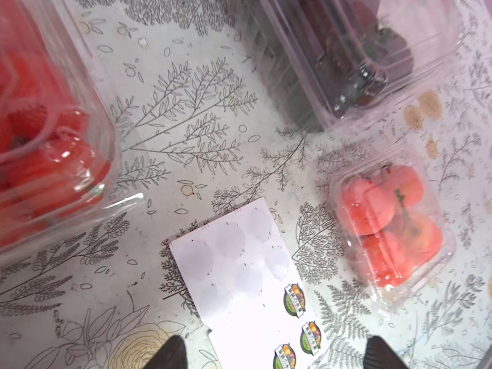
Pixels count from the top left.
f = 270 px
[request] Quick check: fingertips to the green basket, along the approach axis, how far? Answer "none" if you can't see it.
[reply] none
